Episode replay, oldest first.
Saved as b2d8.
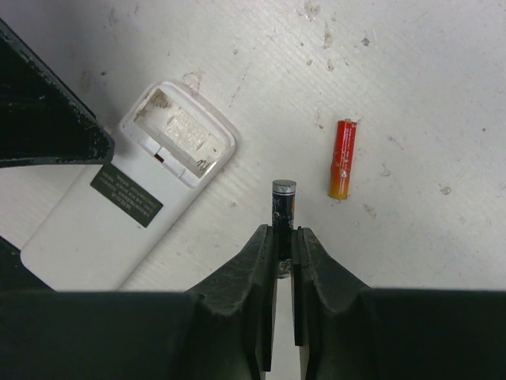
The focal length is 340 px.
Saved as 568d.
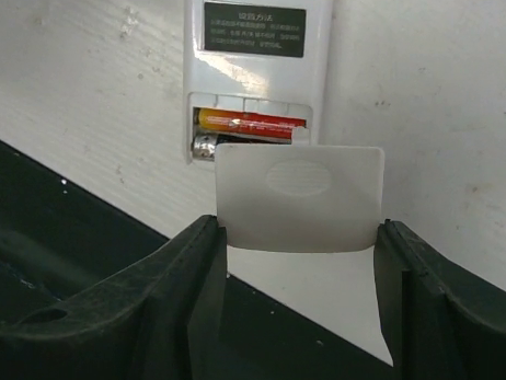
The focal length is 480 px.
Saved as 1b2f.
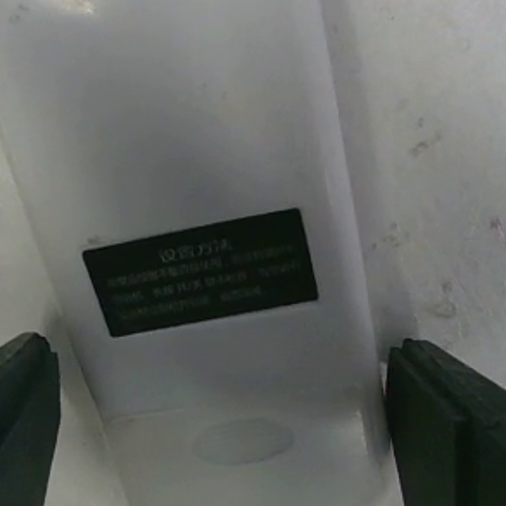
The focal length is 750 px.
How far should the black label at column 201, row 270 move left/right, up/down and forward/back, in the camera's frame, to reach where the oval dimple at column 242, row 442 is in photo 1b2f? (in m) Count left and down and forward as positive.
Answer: -0.007, +0.032, +0.015
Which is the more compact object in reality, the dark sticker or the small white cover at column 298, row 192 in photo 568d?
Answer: dark sticker
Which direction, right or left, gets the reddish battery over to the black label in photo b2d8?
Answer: left
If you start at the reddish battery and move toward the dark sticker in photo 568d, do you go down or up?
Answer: up
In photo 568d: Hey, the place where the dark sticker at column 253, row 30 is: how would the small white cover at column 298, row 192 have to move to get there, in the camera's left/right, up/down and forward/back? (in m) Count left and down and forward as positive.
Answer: +0.017, -0.057, +0.033
